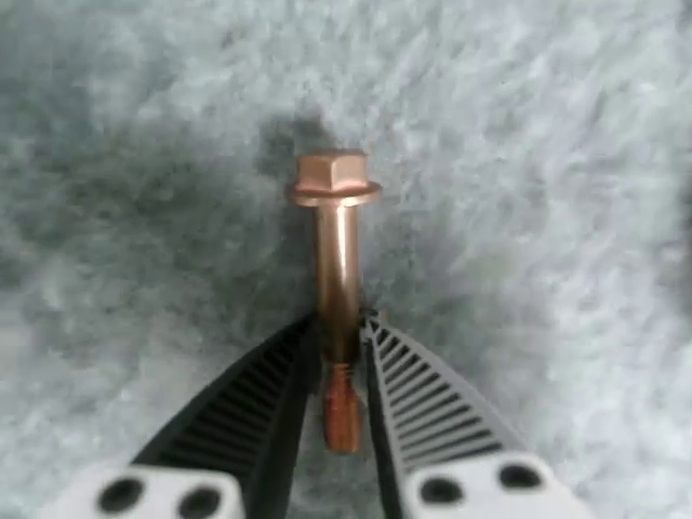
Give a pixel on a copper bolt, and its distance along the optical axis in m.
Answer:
(336, 249), 0.104 m

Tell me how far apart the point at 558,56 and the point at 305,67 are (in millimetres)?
58

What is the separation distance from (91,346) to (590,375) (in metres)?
0.131

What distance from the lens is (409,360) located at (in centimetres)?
10.4

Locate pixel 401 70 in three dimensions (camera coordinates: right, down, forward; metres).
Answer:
(0.012, -0.042, 0.109)

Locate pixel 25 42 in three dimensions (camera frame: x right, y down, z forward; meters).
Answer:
(-0.065, -0.044, 0.099)

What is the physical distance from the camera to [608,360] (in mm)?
136

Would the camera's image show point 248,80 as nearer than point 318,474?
Yes

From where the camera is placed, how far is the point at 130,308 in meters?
0.116

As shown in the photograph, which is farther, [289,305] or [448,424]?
[289,305]

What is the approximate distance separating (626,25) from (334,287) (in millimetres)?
90

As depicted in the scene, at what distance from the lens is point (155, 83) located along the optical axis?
0.340ft

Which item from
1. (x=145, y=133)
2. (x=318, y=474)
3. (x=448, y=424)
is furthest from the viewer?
(x=318, y=474)

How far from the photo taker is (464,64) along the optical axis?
4.33 inches

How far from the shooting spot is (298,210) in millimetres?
114

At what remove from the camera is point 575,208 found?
0.123 meters

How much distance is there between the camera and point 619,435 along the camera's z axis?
0.143 meters
